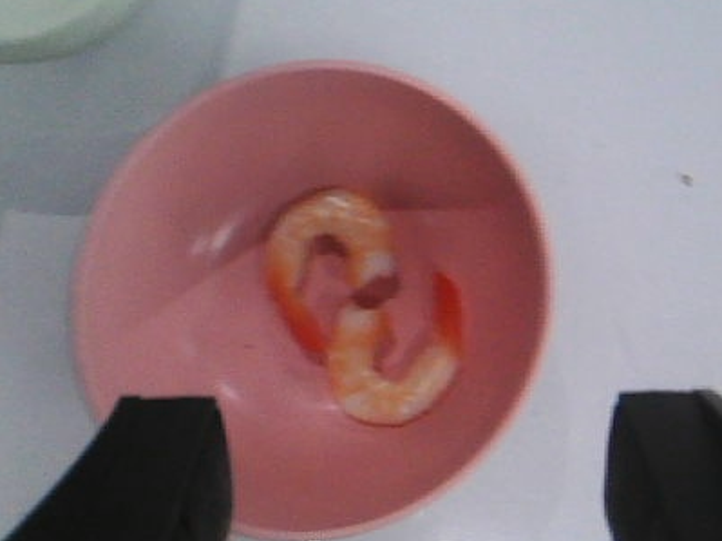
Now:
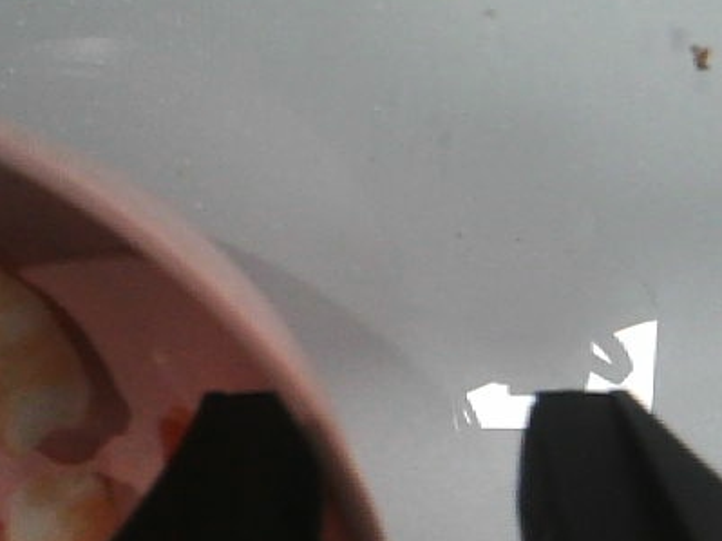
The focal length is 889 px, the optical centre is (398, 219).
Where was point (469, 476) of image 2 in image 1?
[552, 362]
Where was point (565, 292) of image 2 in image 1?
[611, 278]
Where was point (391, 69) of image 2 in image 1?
[548, 163]
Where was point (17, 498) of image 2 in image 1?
[348, 311]
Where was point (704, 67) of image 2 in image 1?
[683, 190]
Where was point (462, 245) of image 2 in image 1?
[567, 246]
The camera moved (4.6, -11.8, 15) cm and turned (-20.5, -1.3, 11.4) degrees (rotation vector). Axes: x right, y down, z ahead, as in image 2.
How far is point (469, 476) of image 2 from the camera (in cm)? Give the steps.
In image 1: (552, 362)
Lens distortion: small
Corrected for the turn = (552, 362) rotated by (20.5, 1.3, -11.4) degrees = (569, 6)
Parallax in y = 6 - 476 = -470 px
Pixels from centre = 6 - 219 = -213 px
Depth = (focal length * move down - pixels from centre * move ahead) / parallax = (889 * (-11.8) - (-213) * 15) / (-470) = (-10490.2 - (-3195)) / (-470) = -7295.2 / (-470) = 15.5 cm
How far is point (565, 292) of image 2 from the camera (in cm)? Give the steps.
In image 1: (611, 278)
Lens distortion: small
Corrected for the turn = (611, 278) rotated by (20.5, 1.3, -11.4) degrees = (619, -95)
Parallax in y = -95 - 292 = -387 px
Pixels from centre = -95 - 219 = -314 px
Depth = (focal length * move down - pixels from centre * move ahead) / parallax = (889 * (-11.8) - (-314) * 15) / (-387) = (-10490.2 - (-4710)) / (-387) = -5780.2 / (-387) = 14.9 cm
